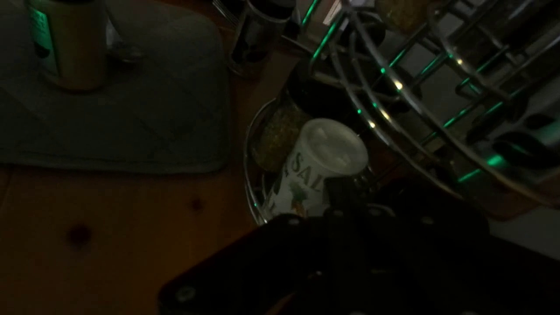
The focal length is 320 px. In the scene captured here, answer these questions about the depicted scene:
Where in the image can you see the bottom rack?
(246,175)

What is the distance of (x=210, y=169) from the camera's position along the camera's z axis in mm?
260

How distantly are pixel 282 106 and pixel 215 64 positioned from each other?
0.485 feet

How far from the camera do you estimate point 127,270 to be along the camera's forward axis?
0.201 meters

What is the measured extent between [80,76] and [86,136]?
0.152 ft

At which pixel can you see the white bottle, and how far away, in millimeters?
(308, 168), 164 millimeters

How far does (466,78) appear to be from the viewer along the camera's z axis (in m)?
0.148

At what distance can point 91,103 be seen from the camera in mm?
246

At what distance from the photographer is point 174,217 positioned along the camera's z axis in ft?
0.760

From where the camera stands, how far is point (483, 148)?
132 mm

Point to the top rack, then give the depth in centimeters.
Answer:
(407, 93), 11.6 centimeters

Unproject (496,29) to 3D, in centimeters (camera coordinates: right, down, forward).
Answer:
(12.5, -7.6, 18.7)

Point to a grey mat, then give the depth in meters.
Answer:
[175,118], 0.270 meters

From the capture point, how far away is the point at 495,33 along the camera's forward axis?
0.189 metres

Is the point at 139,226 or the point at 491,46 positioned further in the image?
the point at 139,226

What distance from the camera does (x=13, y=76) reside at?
23.2 centimetres

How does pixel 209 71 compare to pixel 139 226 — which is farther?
pixel 209 71

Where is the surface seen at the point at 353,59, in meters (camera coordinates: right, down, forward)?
(0.037, -0.052, 0.166)

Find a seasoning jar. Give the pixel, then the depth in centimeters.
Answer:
(280, 138), 22.3 centimeters

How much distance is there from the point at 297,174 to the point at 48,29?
183 millimetres

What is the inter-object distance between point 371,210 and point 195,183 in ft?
0.529

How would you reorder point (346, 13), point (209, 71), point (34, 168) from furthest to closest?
point (209, 71)
point (34, 168)
point (346, 13)
